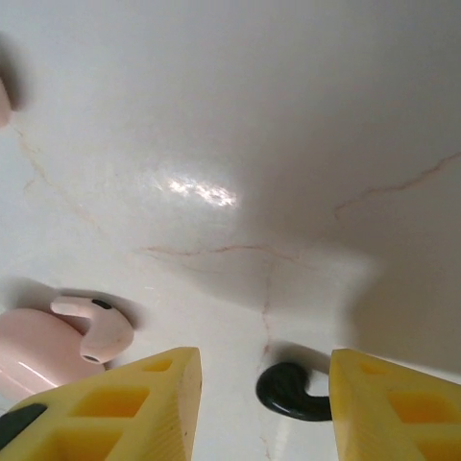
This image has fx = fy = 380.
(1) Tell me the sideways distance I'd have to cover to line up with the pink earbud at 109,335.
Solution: 4.8 cm left
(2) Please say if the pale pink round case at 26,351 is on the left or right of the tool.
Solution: Left
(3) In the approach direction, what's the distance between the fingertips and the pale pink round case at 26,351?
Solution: Around 2.3 cm
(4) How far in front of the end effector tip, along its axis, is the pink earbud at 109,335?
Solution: Around 2.0 cm
